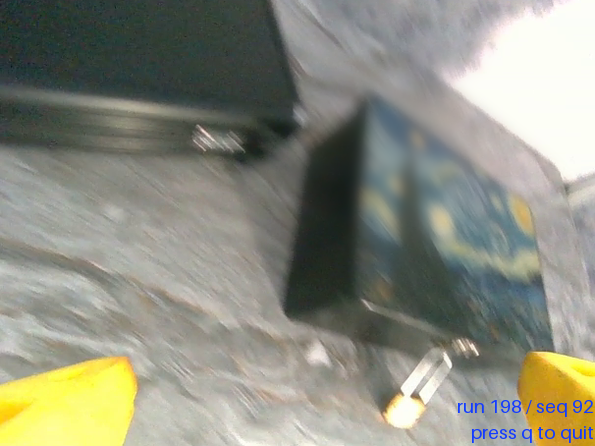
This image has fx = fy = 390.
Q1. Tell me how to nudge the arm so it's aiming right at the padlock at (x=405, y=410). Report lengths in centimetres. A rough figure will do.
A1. To center the padlock at (x=405, y=410) on the tool axis, the gripper moves 7 centimeters right and 19 centimeters down.

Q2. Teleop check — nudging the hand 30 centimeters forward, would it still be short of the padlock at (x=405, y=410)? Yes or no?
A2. no

